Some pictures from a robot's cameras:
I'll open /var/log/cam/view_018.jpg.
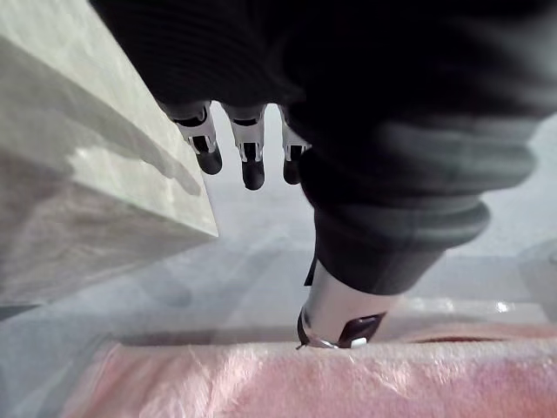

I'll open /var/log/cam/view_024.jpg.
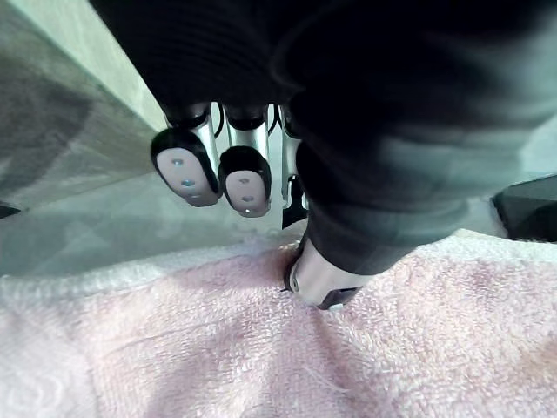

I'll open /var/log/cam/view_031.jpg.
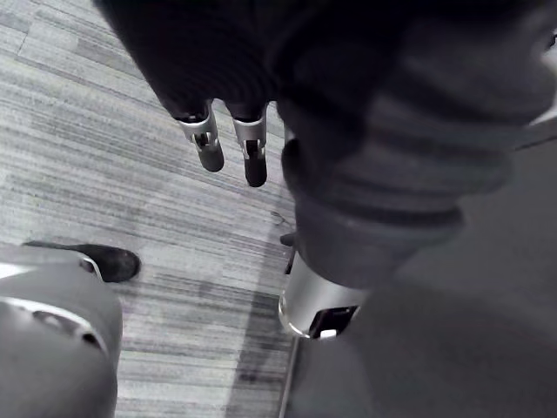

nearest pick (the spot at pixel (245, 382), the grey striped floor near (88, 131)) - the grey striped floor near (88, 131)
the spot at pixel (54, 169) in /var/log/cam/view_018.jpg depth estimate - 0.084 m
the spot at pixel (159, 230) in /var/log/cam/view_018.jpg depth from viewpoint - 0.162 m
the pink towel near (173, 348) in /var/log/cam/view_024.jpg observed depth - 0.099 m
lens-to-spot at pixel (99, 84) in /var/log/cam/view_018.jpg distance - 0.119 m
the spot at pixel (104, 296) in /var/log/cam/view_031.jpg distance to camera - 0.275 m
